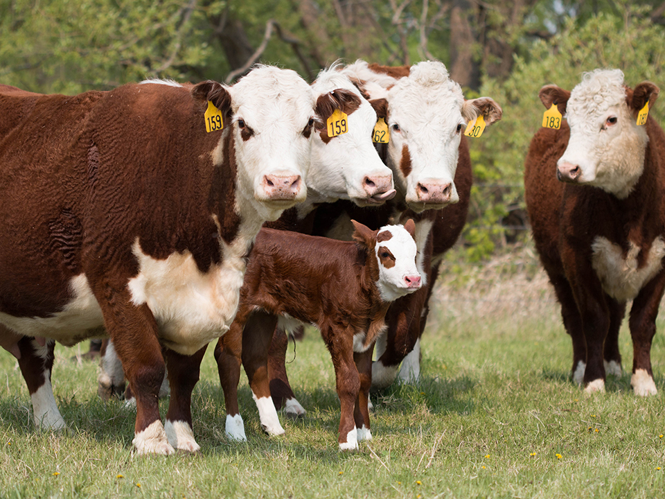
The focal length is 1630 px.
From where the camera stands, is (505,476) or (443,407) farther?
(443,407)

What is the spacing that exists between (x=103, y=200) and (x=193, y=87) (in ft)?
2.82

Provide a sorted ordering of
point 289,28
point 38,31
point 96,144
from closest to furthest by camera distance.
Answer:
point 96,144
point 38,31
point 289,28

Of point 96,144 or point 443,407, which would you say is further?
point 443,407

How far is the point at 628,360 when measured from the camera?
19002 mm

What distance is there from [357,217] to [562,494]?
226 inches

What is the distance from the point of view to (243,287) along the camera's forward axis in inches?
454

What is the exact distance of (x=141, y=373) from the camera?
9.30 meters

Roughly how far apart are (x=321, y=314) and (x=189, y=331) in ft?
5.53

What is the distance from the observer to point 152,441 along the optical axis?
370 inches

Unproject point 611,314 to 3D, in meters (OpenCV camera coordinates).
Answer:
(2.89, 0.67, 16.90)

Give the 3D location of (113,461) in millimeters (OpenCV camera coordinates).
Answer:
(-1194, 1156, 8864)

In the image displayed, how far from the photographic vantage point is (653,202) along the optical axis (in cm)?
1448

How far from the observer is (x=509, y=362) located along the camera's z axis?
57.2 feet

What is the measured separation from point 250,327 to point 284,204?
3.33m

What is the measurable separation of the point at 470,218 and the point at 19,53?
32.9ft

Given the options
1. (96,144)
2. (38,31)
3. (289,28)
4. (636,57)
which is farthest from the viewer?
(289,28)

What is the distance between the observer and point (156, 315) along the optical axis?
373 inches

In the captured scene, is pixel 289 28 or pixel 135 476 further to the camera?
pixel 289 28

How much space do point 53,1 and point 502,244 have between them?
9641 millimetres

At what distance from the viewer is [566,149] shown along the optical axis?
15.0 meters

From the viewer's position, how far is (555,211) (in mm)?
16819

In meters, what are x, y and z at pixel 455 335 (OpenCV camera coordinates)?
(1.82, 1.28, 24.17)
